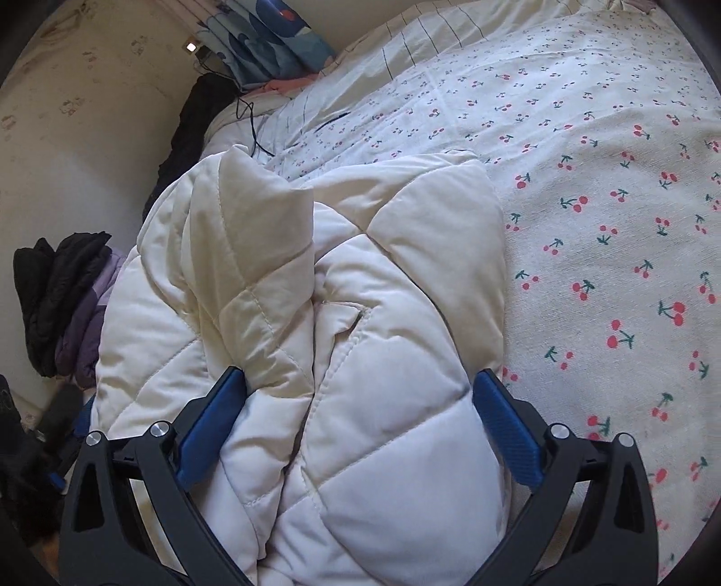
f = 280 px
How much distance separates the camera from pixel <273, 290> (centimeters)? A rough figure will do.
about 11 cm

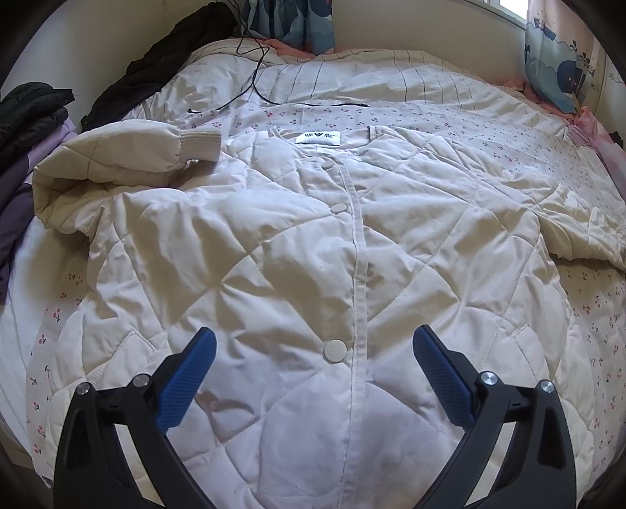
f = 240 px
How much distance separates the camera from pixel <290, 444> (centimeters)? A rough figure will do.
about 11 cm

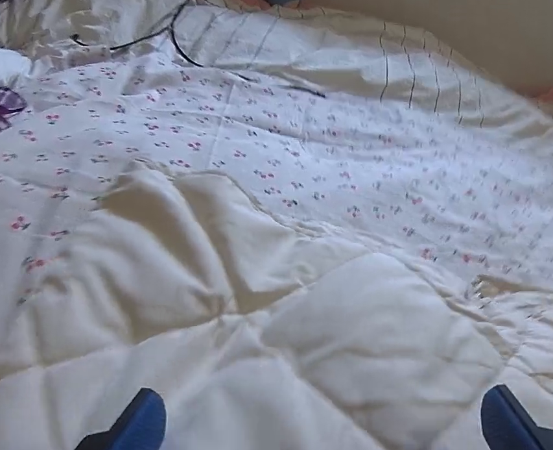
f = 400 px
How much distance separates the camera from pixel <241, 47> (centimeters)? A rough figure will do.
about 65 cm

